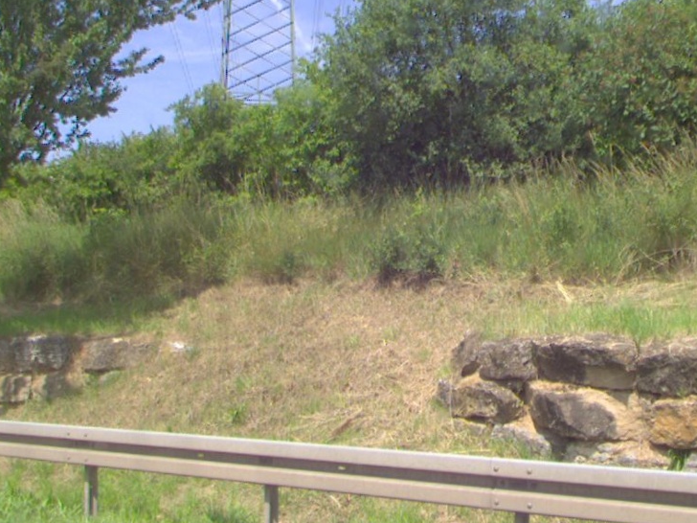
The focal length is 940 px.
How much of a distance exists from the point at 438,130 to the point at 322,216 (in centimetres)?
234

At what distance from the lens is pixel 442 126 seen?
1424cm

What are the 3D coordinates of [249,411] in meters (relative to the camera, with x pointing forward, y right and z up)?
(10.44, -1.09, -1.60)

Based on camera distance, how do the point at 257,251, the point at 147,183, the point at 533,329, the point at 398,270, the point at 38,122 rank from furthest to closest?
the point at 147,183
the point at 257,251
the point at 38,122
the point at 398,270
the point at 533,329

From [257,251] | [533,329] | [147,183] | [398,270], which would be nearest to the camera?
[533,329]

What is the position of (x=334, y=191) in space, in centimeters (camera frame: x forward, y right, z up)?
(1543, -20, 109)

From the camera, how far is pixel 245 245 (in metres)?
14.2

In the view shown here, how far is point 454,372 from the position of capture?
30.5 feet

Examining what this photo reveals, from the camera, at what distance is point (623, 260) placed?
10.2 metres

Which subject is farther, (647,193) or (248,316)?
(248,316)

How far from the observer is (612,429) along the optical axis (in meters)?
7.32

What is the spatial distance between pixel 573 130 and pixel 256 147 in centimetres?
735

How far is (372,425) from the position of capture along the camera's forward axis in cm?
931

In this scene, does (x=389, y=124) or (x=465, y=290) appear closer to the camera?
(x=465, y=290)

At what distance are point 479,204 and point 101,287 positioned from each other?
247 inches

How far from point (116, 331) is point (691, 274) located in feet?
24.5

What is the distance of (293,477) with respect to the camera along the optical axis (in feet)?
21.2

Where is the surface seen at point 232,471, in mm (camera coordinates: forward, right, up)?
(6802, -834, -1466)

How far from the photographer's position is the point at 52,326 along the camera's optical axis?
1305 cm

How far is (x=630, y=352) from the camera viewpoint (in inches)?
287

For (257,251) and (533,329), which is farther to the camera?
(257,251)

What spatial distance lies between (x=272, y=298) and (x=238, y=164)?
5.78 meters

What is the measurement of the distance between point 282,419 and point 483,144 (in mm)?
5599
